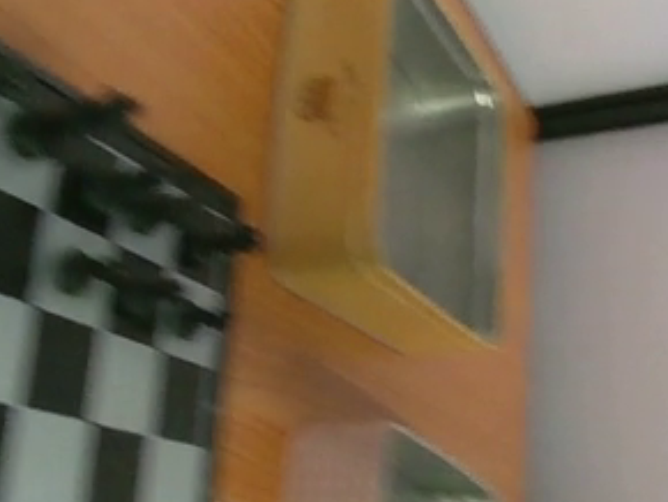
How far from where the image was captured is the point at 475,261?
1.900 feet

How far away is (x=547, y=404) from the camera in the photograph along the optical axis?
83.8 centimetres

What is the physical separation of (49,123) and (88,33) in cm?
8.1

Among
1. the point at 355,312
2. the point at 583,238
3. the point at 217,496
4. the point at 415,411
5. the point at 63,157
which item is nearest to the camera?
the point at 63,157

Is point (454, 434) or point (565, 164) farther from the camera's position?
point (565, 164)

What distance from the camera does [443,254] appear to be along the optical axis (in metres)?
0.592

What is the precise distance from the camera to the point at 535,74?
890 millimetres

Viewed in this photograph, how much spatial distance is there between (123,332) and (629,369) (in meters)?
0.614

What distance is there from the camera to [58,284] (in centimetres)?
28.9

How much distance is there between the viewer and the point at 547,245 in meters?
0.901

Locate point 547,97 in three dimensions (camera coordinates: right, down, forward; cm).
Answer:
(21.7, -15.5, 92.9)

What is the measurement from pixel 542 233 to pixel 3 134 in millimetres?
703

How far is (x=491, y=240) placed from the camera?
0.578m

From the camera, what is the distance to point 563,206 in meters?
0.911

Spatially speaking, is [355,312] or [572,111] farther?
[572,111]

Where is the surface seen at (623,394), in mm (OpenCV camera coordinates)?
(263, 131, 810)

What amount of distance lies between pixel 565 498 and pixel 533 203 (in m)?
0.300

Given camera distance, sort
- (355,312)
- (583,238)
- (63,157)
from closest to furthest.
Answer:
(63,157), (355,312), (583,238)

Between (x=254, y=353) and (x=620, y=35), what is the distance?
1.827ft

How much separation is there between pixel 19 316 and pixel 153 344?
0.208ft

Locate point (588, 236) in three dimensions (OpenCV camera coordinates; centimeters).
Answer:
(25.0, -1.4, 88.7)

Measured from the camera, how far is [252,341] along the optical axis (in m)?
0.415

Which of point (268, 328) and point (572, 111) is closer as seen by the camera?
point (268, 328)
